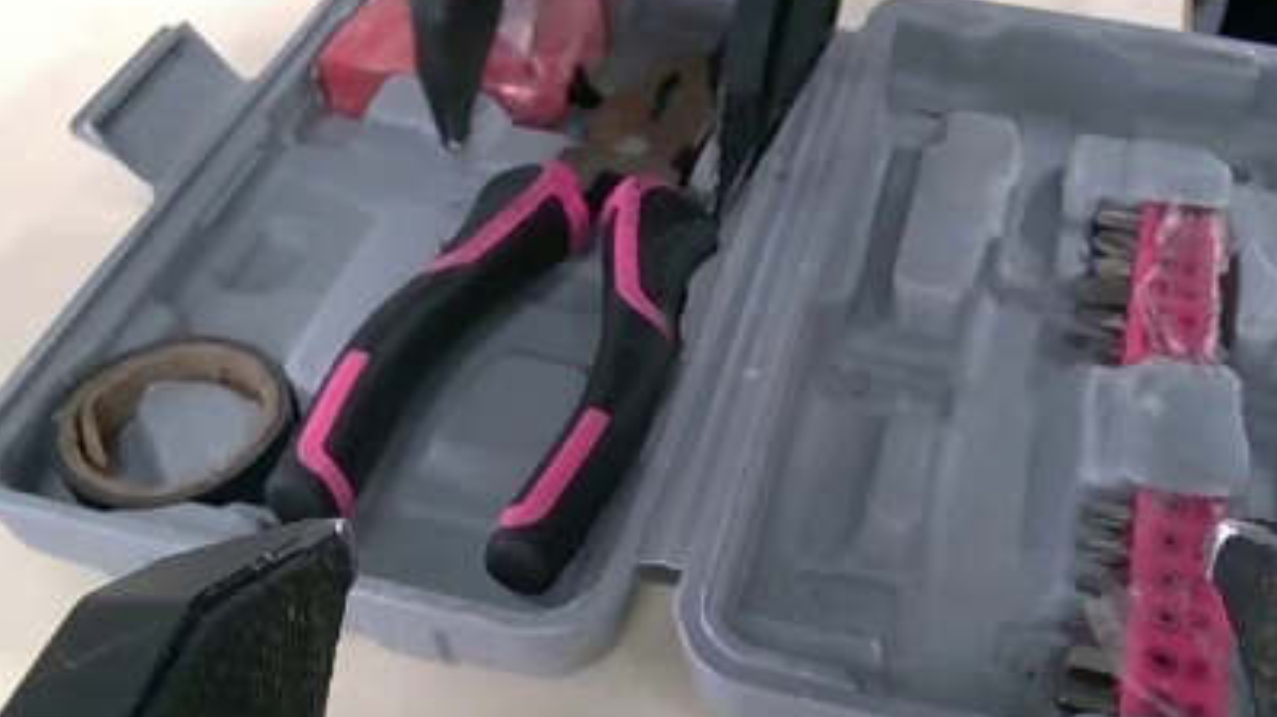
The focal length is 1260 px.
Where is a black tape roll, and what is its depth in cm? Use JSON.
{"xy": [100, 404], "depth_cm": 23.6}
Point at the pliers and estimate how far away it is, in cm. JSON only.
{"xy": [612, 187], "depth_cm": 26.9}
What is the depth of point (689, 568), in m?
0.202
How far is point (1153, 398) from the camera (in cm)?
23.1
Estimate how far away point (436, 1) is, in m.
0.258
